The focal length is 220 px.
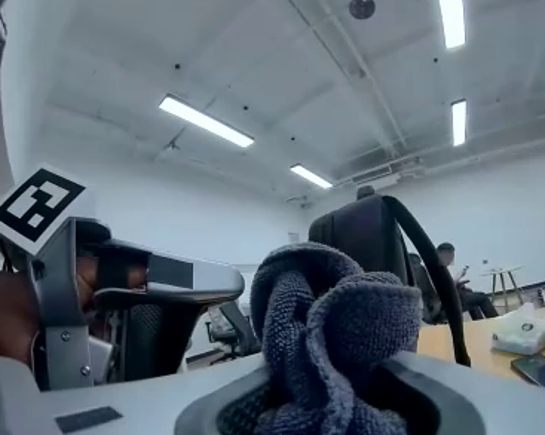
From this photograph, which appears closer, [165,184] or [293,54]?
[293,54]

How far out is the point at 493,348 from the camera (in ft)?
1.139

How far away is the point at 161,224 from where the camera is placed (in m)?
3.385

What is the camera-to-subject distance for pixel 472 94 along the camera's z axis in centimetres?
266.6

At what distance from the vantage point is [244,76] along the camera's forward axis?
8.713 feet

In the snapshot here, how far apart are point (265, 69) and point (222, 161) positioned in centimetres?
185.0

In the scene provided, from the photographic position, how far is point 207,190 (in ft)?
13.373

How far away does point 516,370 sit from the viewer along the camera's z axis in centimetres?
22.7

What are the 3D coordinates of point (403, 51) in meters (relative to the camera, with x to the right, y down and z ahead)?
(1.550, -2.239, 2.260)

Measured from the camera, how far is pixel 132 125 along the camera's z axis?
9.982 ft

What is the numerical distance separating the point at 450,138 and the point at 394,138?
114.9 centimetres

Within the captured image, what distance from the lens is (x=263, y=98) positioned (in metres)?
3.006

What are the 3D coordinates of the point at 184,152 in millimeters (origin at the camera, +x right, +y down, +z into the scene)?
(-1413, -1034, 3604)

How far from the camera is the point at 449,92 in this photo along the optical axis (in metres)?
2.762

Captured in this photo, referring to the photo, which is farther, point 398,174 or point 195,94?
point 398,174

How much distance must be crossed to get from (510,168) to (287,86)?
4.284m

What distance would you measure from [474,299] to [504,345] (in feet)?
7.081

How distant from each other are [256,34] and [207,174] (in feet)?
8.165

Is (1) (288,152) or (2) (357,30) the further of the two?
(1) (288,152)

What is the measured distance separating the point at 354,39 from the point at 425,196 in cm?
327.4

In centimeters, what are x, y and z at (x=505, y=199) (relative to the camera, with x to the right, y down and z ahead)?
(419.8, -43.7, 274.7)
